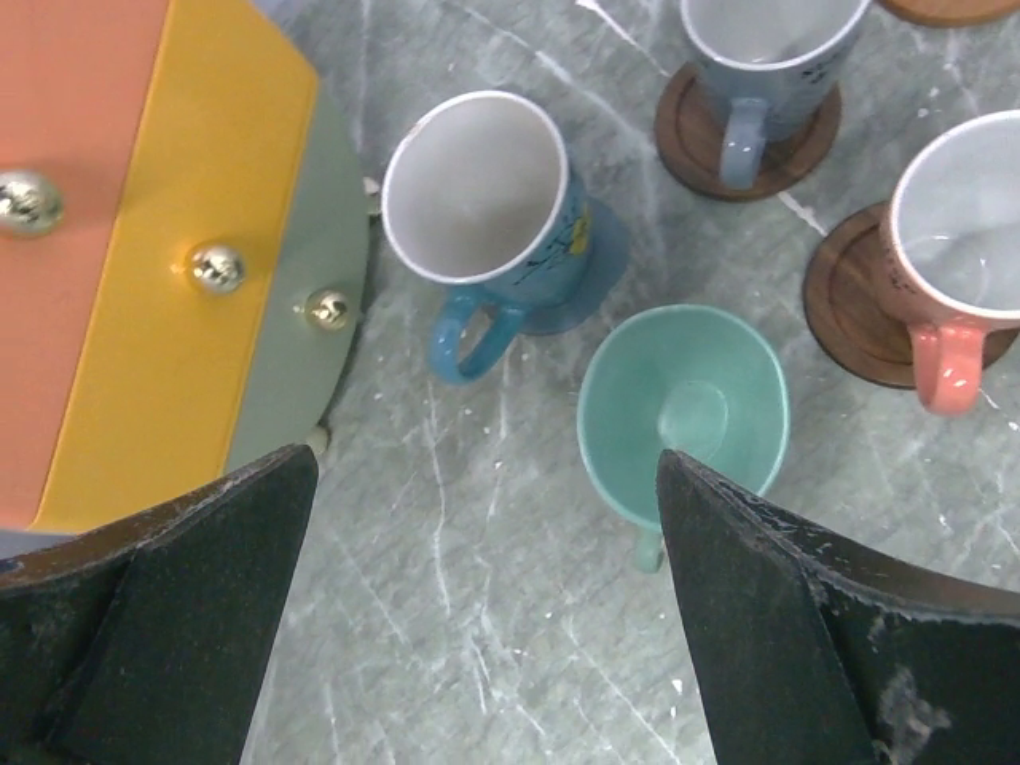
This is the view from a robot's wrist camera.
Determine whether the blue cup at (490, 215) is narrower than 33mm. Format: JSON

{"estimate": false}

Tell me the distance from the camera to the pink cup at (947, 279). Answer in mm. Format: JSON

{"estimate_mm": 273}

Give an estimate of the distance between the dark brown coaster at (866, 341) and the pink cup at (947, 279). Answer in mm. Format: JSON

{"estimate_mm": 41}

